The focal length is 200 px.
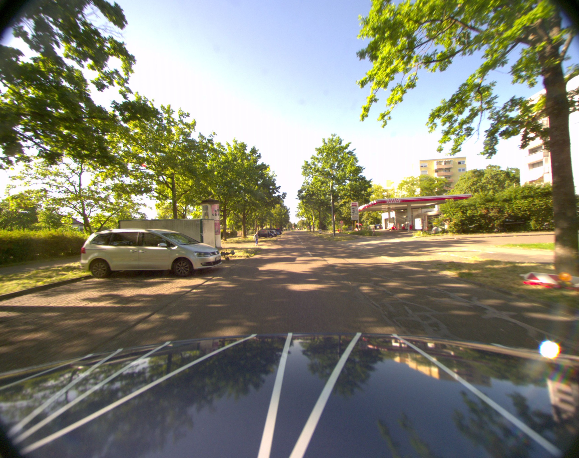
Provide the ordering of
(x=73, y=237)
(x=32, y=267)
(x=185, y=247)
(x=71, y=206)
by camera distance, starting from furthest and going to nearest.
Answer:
1. (x=71, y=206)
2. (x=73, y=237)
3. (x=32, y=267)
4. (x=185, y=247)

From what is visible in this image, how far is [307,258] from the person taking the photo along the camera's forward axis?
37.3 feet

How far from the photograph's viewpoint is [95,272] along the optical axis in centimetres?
707

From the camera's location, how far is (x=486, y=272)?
6478 millimetres

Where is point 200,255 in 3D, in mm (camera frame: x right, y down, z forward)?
(-3191, 849, 7209)

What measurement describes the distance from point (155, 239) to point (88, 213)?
48.3 ft

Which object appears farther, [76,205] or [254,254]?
[76,205]

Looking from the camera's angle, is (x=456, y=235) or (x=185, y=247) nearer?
(x=185, y=247)

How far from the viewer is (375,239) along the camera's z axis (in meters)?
23.1

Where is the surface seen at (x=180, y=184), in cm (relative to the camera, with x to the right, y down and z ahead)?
(-938, -399, 1724)

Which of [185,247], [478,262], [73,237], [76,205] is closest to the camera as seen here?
[185,247]

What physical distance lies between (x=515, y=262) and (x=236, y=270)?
1108cm

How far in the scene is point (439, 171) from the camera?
7657cm

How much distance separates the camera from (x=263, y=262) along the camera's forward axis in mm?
10616

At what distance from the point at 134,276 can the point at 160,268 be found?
6.36ft

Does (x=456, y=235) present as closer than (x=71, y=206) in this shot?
No

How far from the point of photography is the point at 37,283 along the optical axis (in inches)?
263

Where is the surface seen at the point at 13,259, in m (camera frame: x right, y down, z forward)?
(-16.68, 1.68, 12.25)

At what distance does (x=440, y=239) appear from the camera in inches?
697

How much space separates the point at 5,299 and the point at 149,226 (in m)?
5.17

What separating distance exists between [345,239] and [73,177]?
1087 inches

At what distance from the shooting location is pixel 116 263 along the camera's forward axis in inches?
277

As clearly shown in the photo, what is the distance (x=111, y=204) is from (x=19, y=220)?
5338 cm
